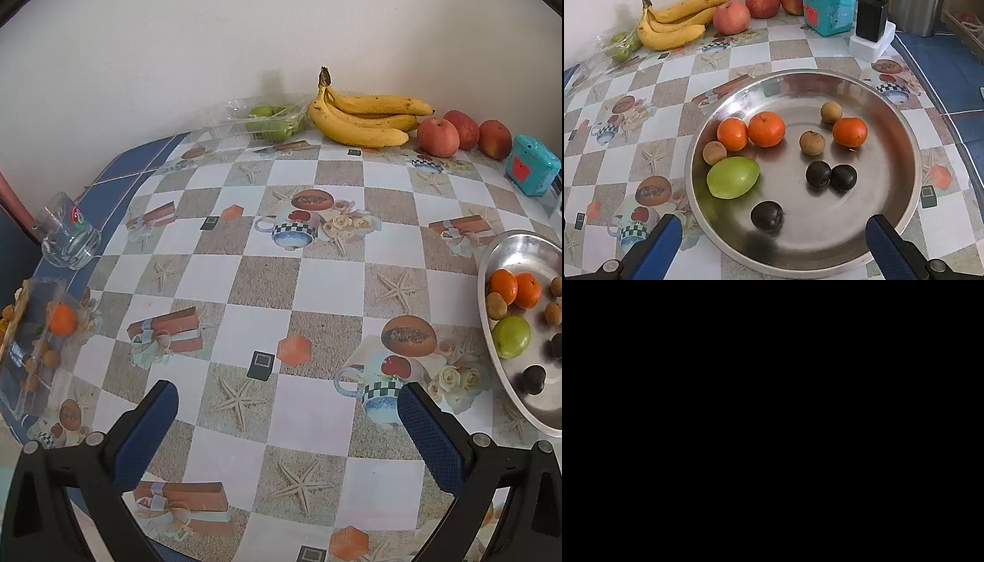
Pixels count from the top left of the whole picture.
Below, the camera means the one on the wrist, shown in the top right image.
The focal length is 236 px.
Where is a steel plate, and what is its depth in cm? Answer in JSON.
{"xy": [895, 125], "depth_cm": 22.8}
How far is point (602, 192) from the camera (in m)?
0.258
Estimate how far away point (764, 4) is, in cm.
40.6
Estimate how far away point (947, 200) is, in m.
0.198
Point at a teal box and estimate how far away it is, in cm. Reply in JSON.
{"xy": [828, 7], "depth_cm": 32.5}
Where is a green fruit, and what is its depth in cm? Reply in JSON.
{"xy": [733, 177], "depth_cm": 21.5}
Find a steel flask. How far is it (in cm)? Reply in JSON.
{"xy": [907, 2], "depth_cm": 33.9}
